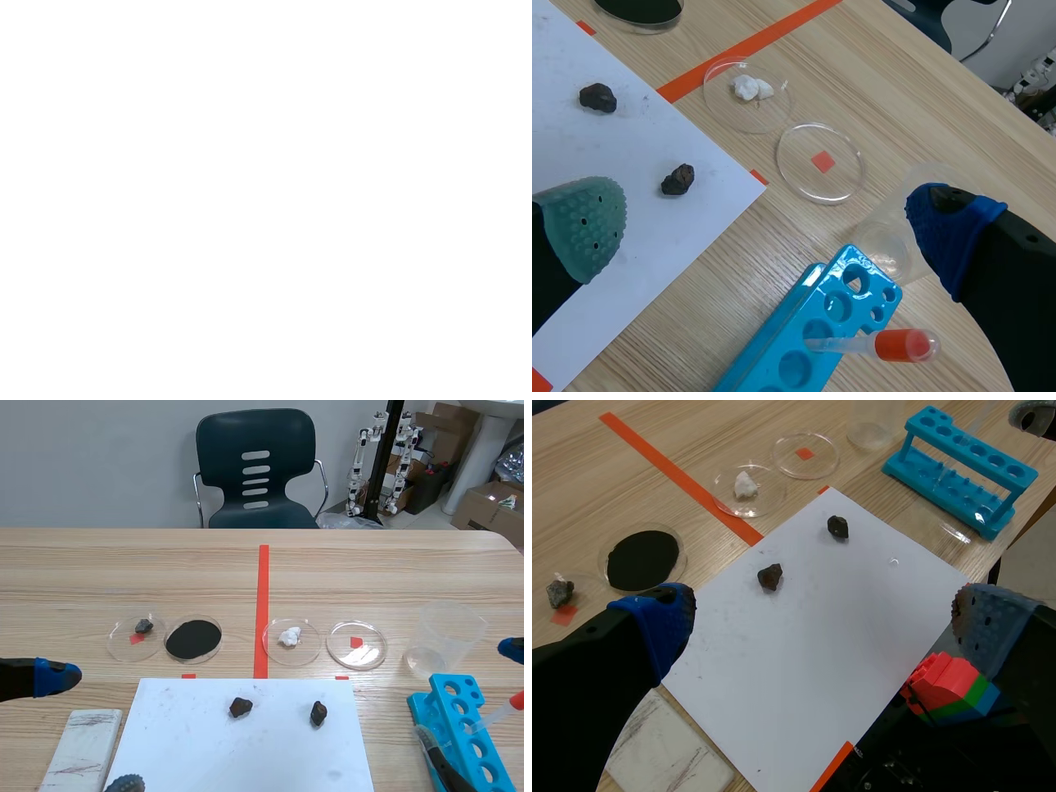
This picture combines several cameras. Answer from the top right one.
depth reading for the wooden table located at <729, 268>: 28 cm
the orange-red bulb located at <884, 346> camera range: 15 cm
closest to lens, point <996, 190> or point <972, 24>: point <996, 190>
